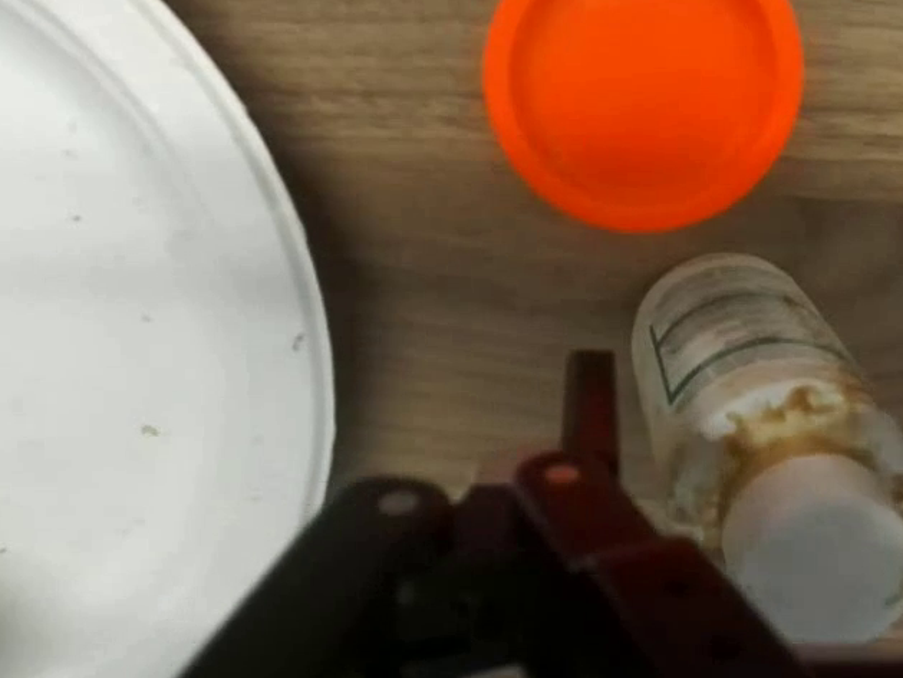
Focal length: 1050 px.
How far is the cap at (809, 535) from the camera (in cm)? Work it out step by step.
Actual size: about 2.8 cm
Edge pixels: (766, 470), (876, 636)
Size in the image = sqrt((876 - 766)^2 + (636 - 470)^2) = 199 px
Distance from the camera = focal length * actual size / size in the image = 1050 * 2.8 / 199 = 14.8 cm
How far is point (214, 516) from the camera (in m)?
0.240
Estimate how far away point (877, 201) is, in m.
0.232
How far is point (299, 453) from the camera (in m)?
0.221
